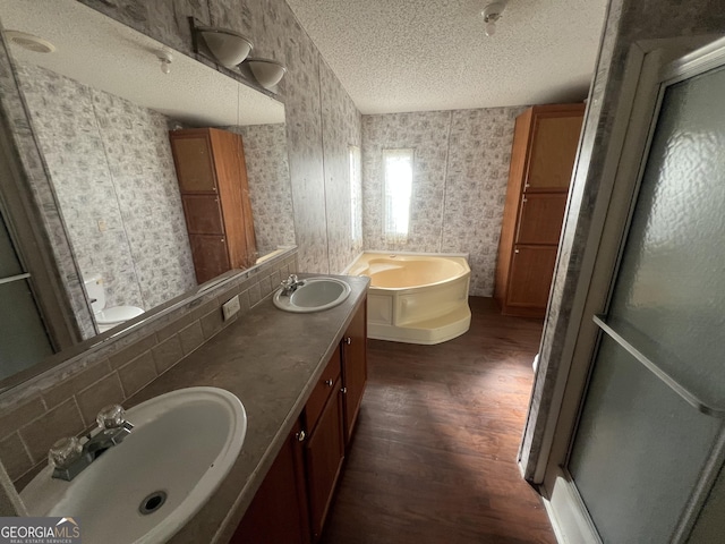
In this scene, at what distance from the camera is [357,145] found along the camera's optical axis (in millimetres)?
3393

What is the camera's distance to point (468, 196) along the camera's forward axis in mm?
3561

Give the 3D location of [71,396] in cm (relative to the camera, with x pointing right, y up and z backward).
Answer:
(-69, -30, -66)

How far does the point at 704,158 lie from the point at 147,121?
5.37ft

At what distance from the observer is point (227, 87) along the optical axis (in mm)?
1192

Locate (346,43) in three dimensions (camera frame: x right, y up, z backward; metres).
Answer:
(-0.11, 1.52, -1.85)

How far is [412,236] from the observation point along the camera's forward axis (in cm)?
390

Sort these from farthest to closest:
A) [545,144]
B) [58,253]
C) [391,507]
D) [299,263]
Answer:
1. [545,144]
2. [299,263]
3. [391,507]
4. [58,253]

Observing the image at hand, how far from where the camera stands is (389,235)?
13.0 ft

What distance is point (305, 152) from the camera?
1.89 m

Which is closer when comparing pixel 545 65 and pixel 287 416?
pixel 287 416

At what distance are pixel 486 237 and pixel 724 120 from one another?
3.03 metres

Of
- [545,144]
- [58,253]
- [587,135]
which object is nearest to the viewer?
[58,253]

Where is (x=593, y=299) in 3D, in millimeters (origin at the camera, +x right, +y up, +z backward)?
(920, -111, -1111)

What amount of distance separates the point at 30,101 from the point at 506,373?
2.84 meters

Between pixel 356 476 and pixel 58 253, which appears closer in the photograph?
pixel 58 253

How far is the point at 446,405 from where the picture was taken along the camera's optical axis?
6.50ft

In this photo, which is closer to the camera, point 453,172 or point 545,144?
point 545,144

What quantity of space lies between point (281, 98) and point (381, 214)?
246 cm

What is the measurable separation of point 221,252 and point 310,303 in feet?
2.01

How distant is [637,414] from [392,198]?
325 centimetres

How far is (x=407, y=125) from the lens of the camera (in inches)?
137

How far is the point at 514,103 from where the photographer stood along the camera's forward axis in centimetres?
310
